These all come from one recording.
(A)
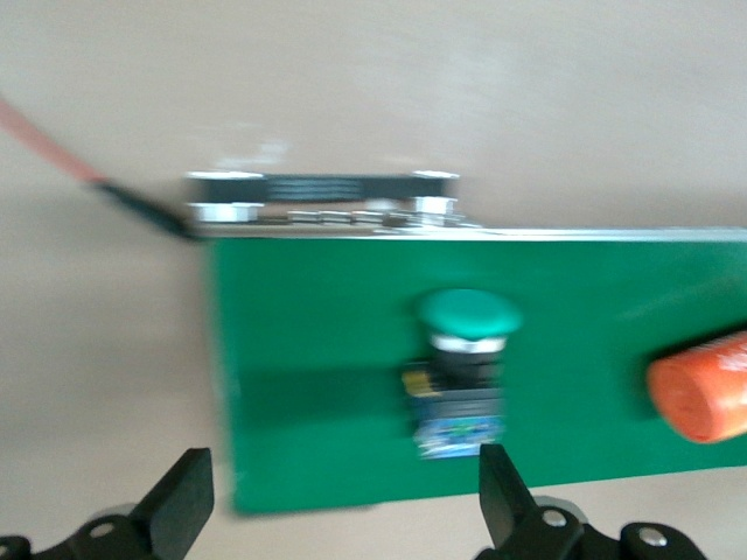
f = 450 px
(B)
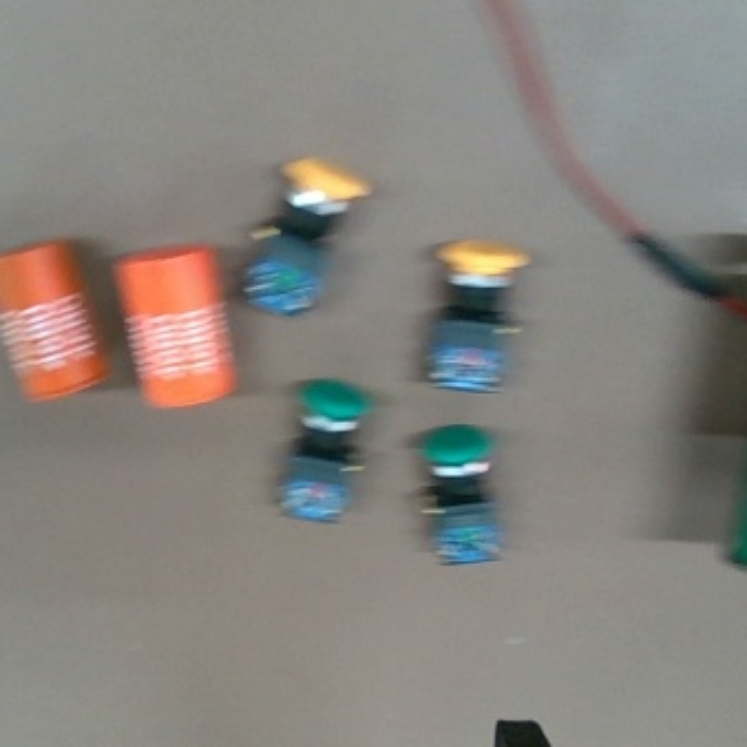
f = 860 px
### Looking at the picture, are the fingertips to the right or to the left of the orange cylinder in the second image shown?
right

